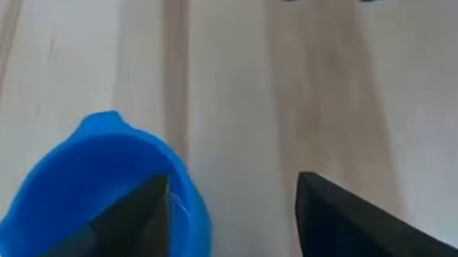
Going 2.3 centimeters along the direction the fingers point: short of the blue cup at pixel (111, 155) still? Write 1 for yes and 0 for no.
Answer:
1
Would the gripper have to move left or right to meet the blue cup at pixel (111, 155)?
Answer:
Left.
